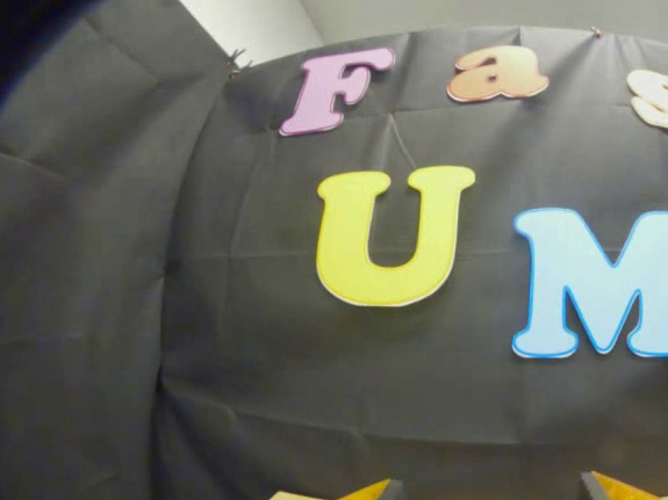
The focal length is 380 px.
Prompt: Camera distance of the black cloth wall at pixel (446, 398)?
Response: 24.5 inches

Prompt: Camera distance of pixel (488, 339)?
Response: 24.4 inches

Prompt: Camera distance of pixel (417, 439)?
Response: 24.5 inches

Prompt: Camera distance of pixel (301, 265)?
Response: 34.0 inches

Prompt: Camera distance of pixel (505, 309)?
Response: 24.4 inches

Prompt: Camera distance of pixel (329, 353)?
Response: 30.0 inches

